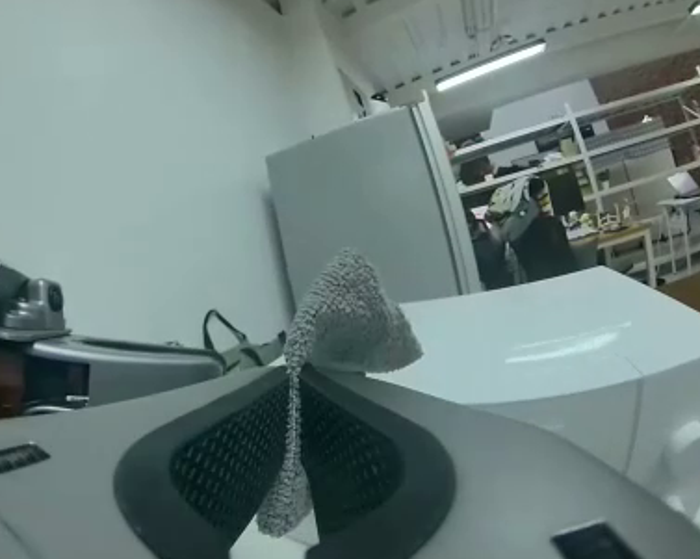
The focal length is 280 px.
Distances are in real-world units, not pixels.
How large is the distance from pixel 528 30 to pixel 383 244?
3.975 m

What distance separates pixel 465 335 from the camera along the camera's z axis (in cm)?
36.0

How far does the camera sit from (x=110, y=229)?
0.538 meters

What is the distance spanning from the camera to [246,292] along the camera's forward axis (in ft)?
3.173

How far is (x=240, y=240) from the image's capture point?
0.967 m

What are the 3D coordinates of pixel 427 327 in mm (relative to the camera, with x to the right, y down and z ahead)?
(112, 70, 416)

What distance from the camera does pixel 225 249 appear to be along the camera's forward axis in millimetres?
899

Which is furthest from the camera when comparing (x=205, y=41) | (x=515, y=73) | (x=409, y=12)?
(x=515, y=73)

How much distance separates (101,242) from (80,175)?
0.181 metres

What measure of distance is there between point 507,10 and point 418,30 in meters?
1.076

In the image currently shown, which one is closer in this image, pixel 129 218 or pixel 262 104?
pixel 129 218

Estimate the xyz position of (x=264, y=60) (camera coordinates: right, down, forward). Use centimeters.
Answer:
(-44.3, -122.4, 122.2)

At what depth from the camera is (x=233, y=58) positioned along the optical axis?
39.02 inches

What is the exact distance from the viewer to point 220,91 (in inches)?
35.95

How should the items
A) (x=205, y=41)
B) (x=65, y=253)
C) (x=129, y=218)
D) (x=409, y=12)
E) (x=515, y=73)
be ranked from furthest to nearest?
(x=515, y=73)
(x=409, y=12)
(x=205, y=41)
(x=129, y=218)
(x=65, y=253)

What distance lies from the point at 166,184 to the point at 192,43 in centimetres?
69.4

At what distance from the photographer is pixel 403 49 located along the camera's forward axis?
2605 mm

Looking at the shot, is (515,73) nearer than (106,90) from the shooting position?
No

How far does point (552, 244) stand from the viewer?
154.1 cm

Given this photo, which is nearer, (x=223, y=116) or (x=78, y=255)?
(x=78, y=255)

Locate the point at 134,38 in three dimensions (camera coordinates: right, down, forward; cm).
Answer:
(-70.7, -79.8, 54.4)

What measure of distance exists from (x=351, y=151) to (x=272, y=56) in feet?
3.580

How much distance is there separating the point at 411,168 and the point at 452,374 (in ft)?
2.362
